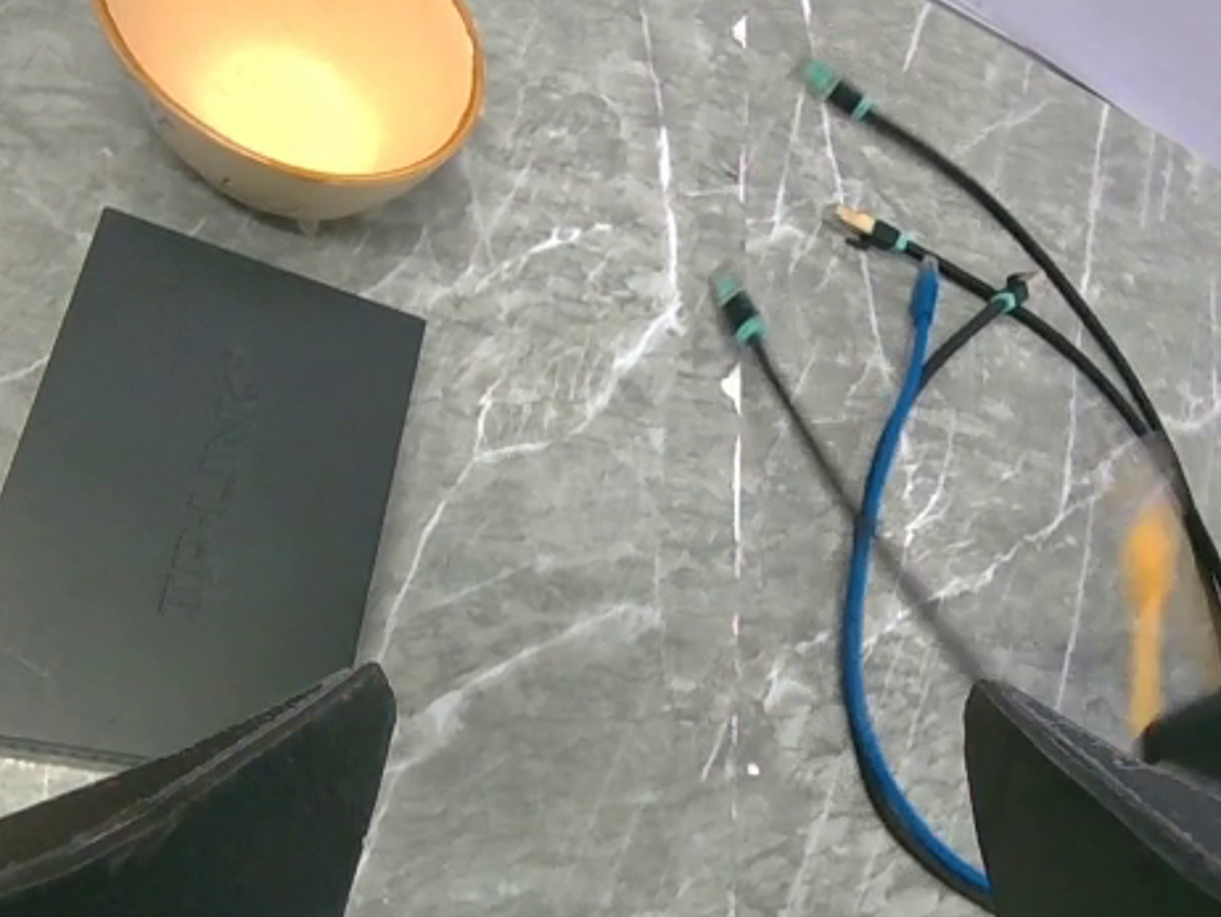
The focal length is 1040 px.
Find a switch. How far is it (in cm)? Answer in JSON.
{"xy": [175, 529], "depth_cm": 29.3}
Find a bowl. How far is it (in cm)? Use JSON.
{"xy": [281, 54], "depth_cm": 35.6}
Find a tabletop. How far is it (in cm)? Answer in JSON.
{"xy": [638, 807], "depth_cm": 36.9}
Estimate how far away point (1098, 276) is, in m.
0.60
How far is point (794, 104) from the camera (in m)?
0.51
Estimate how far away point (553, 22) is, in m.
0.45
